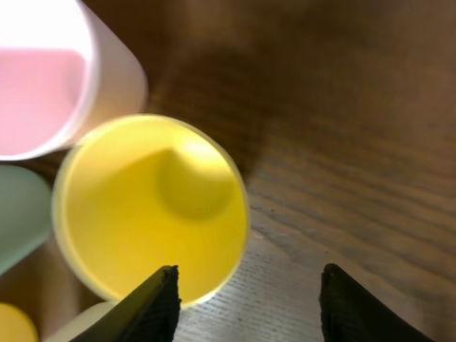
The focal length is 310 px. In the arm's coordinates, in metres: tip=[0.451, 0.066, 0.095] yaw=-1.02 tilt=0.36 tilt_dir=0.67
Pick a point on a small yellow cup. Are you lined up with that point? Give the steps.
Small yellow cup: pixel (150, 204)
Going straight down, the gripper lands at: (248, 207)
Offset right in the picture: about -0.057 m
Offset up in the picture: about 0.005 m
Picture right, in the arm's axes = (cos(yaw), sin(yaw)) = (cos(-1.02), sin(-1.02)) = (0.523, -0.852)
Picture up, in the arm's axes = (-sin(yaw), cos(yaw)) = (0.852, 0.523)
Move = offset right * picture right + offset up * picture up = -0.057 * (0.523, -0.852) + 0.005 * (0.852, 0.523) = (-0.026, 0.051) m
New position = tip + move = (0.451, 0.066) + (-0.026, 0.051) = (0.425, 0.117) m
Distance to move = sqrt((-0.026)^2 + 0.051^2) = 0.057 m
Lined up (within 0.02 m)? 0.057 >= 0.02, so no
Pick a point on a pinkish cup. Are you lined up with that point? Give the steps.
Pinkish cup: pixel (41, 75)
Going straight down, the gripper lands at: (248, 207)
Offset right in the picture: about -0.114 m
Offset up in the picture: about 0.078 m
Picture right, in the arm's axes = (cos(yaw), sin(yaw)) = (cos(-1.02), sin(-1.02)) = (0.523, -0.852)
Picture up, in the arm's axes = (-sin(yaw), cos(yaw)) = (0.852, 0.523)
Move = offset right * picture right + offset up * picture up = -0.114 * (0.523, -0.852) + 0.078 * (0.852, 0.523) = (0.007, 0.138) m
New position = tip + move = (0.451, 0.066) + (0.007, 0.138) = (0.458, 0.204) m
Distance to move = sqrt(0.007^2 + 0.138^2) = 0.138 m
Lined up (within 0.02 m)? 0.138 >= 0.02, so no
